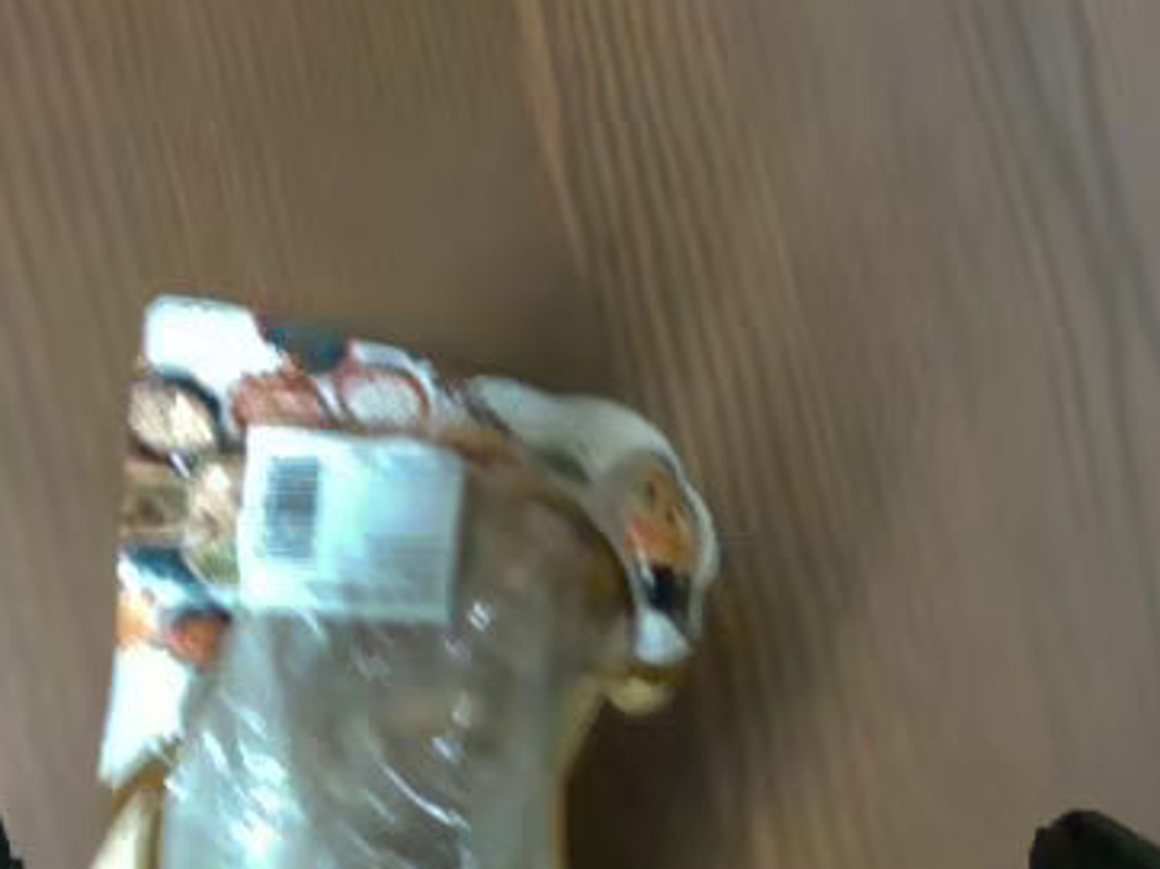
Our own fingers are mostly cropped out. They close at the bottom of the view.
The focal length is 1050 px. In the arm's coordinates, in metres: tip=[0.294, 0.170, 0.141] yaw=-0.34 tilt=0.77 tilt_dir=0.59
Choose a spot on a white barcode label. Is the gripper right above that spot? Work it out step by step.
White barcode label: pixel (347, 524)
Where the gripper would land: (166, 724)
Offset right in the picture ≈ 0.033 m
Offset up in the picture ≈ 0.046 m
Picture right, in the arm's axes = (cos(yaw), sin(yaw)) = (cos(-0.34), sin(-0.34)) = (0.943, -0.333)
Picture up, in the arm's axes = (-sin(yaw), cos(yaw)) = (0.333, 0.943)
Move = offset right × picture right + offset up × picture up = 0.033 × (0.943, -0.333) + 0.046 × (0.333, 0.943) = (0.046, 0.032) m
Goal = tip + move = (0.294, 0.170) + (0.046, 0.032) = (0.340, 0.202) m
Distance to move = √(0.046² + 0.032²) = 0.056 m
Lined up (within 0.02 m)? 0.056 ≥ 0.02, so no
